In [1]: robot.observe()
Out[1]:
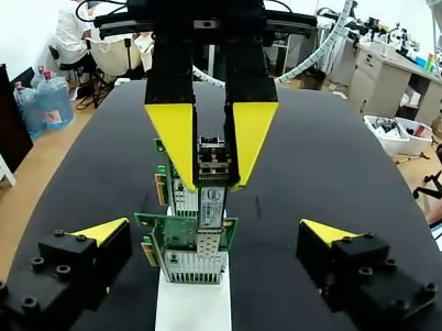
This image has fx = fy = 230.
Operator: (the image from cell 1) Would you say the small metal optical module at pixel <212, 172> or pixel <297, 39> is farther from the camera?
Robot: Pixel <297, 39>
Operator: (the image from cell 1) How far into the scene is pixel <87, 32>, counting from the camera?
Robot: 161 cm
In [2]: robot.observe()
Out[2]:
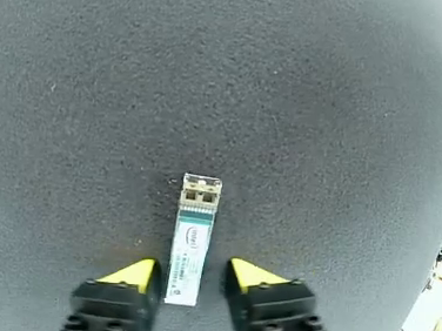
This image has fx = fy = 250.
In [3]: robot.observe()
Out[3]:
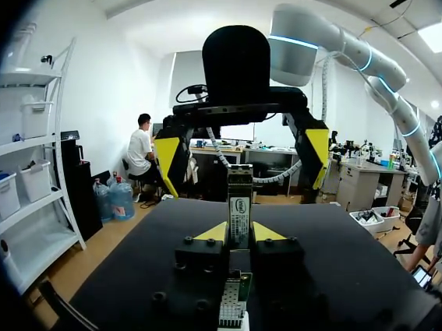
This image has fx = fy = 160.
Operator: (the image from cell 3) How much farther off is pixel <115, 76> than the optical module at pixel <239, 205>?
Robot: 170 cm
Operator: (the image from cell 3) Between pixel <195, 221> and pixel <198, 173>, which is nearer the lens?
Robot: Pixel <195, 221>
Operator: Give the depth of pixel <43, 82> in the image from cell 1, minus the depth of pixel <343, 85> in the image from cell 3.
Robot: -80 cm
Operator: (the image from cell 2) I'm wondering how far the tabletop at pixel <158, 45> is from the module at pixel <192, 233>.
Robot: 7 cm
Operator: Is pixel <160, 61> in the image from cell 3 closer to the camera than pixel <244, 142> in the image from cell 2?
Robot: No
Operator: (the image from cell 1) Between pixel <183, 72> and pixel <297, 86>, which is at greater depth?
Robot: Pixel <297, 86>
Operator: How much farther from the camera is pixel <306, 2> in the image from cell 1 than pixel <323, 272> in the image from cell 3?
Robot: 191 cm
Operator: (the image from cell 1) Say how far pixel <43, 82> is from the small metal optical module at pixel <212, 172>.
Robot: 200 cm
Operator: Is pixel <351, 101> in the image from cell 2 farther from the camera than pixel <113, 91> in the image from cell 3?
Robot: No
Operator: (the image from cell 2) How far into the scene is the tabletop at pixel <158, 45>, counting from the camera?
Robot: 9 cm
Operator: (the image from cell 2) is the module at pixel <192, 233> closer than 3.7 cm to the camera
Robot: No
